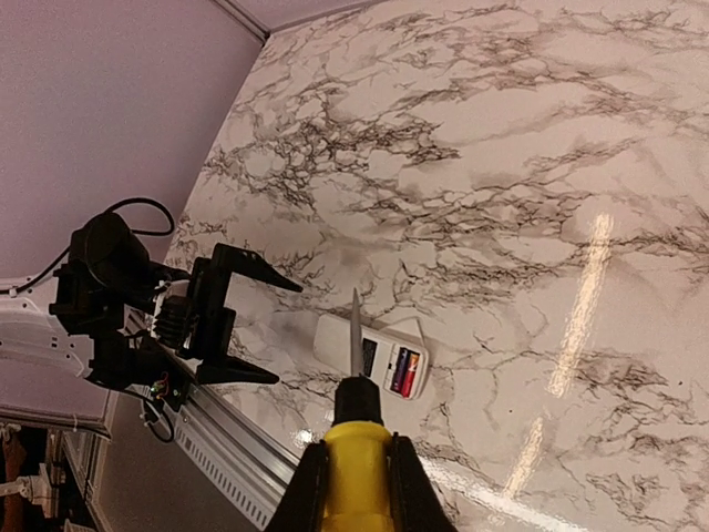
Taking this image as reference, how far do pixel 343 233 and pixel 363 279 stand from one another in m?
0.070

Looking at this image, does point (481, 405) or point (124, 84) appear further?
point (124, 84)

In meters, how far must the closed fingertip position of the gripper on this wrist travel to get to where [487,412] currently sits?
0.259

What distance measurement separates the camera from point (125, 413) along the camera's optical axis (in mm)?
668

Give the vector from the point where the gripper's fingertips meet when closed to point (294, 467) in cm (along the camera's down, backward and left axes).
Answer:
(18.7, -30.9, 6.3)

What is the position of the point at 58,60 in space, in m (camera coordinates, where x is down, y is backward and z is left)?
(-0.387, -0.514, 0.549)

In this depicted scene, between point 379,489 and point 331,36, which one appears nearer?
point 379,489

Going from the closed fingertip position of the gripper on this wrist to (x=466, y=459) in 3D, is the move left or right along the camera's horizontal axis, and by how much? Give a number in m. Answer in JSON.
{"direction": "right", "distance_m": 0.107}

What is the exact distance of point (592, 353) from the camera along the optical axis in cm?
26.9

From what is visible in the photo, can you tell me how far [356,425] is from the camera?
8.9cm

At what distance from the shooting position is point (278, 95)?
0.651 m

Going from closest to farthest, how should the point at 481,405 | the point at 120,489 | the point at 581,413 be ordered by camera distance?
the point at 581,413
the point at 481,405
the point at 120,489

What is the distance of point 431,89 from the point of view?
0.449 metres

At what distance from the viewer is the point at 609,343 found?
262 millimetres

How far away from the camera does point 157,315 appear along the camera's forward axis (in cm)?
26.3

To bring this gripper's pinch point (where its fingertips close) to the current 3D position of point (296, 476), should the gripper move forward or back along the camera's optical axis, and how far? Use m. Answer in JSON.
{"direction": "back", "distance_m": 0.020}

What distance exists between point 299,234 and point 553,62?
0.389 m

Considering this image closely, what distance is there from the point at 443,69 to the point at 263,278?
352 mm

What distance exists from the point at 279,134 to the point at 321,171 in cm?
14.5

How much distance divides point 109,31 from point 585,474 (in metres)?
0.992

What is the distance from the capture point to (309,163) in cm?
53.8

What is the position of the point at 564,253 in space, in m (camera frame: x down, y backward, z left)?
(-0.009, -0.307, -0.197)

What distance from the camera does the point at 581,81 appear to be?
0.332 m

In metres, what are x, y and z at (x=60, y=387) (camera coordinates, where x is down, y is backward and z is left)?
(0.268, -0.639, 0.618)

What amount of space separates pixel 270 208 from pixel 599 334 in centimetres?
45.7

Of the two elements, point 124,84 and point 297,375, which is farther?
point 124,84

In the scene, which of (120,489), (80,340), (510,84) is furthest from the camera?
(120,489)
